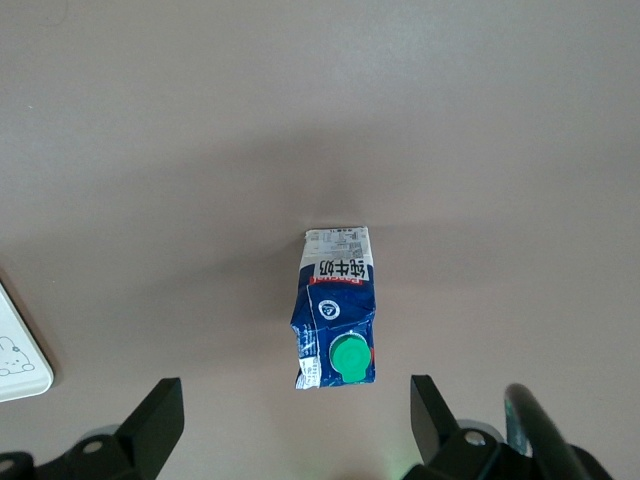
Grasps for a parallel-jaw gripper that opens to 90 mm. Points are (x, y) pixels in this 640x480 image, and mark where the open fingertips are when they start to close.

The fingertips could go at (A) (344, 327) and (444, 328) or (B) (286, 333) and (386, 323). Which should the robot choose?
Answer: B

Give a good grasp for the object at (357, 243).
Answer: [[286, 334], [384, 339]]

